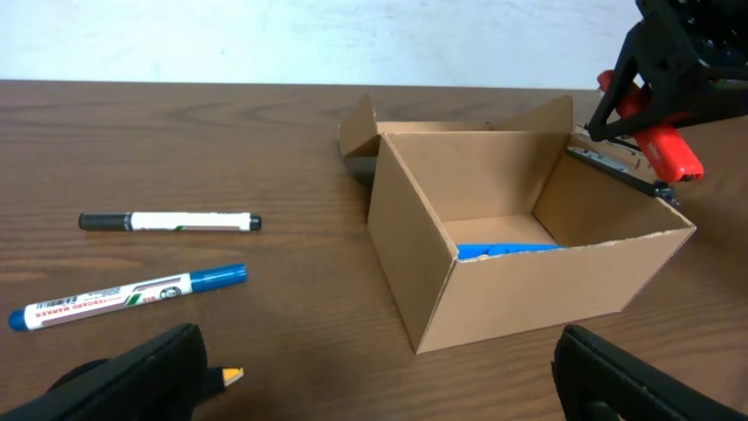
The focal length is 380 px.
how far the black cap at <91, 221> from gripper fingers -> 30.9 centimeters
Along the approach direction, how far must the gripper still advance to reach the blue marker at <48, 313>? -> 11.2 centimeters
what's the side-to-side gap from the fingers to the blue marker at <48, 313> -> Left by 20.6 centimeters
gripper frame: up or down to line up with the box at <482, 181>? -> Down
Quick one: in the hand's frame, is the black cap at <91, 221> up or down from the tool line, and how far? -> Down by 6.9 centimeters
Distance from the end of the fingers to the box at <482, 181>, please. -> 29.2 centimeters
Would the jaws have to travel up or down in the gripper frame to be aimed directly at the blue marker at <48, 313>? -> Down
